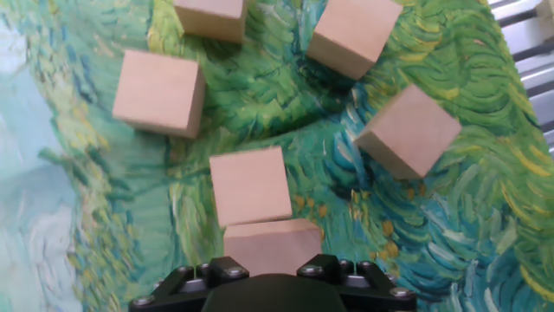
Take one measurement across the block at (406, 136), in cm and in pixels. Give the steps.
Real span ≈ 7.3 cm
Edge pixels: (382, 165), (435, 103)
Span in the image = sqrt((435 - 382)^2 + (165 - 103)^2) = 82 px
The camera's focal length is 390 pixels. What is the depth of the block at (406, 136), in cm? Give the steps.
Depth = focal length * real span / span in the image = 390 * 7.3 / 82 = 34.7 cm
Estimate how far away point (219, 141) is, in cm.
37.3
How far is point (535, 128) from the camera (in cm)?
40.5
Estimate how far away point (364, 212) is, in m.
0.381
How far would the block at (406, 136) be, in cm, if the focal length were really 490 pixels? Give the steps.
Depth = focal length * real span / span in the image = 490 * 7.3 / 82 = 43.6 cm
